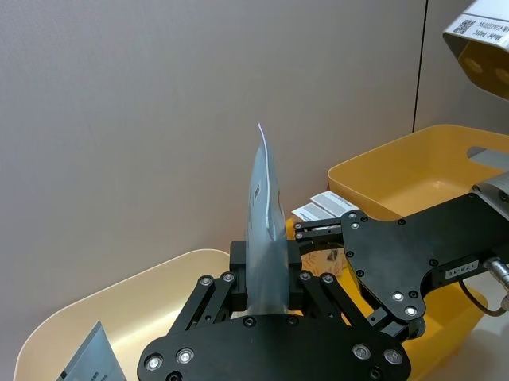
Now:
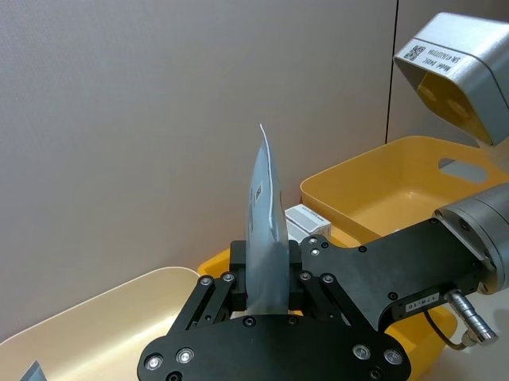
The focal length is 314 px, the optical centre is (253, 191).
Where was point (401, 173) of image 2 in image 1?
[428, 162]
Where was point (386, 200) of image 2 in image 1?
[413, 189]
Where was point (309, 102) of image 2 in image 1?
[338, 91]
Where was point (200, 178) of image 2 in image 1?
[232, 164]
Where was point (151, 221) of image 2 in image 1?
[187, 205]
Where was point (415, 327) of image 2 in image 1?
[442, 308]
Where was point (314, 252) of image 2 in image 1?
[354, 225]
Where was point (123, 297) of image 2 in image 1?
[160, 276]
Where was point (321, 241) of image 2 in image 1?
[360, 216]
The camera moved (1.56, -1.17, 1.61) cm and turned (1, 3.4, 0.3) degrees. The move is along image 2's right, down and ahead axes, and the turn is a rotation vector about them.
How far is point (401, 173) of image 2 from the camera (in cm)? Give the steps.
Same point in image 1: (428, 162)
Lens distortion: small
Corrected for the turn = (428, 162) rotated by (-1, -3.4, -0.3) degrees = (404, 167)
Parallax in y = 167 - 173 = -6 px, too small to triangulate
Depth: about 60.8 cm
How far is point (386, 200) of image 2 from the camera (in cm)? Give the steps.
Same point in image 1: (413, 189)
Lens distortion: small
Corrected for the turn = (413, 189) rotated by (-1, -3.4, -0.3) degrees = (390, 194)
Parallax in y = 194 - 200 = -6 px, too small to triangulate
Depth: about 60.3 cm
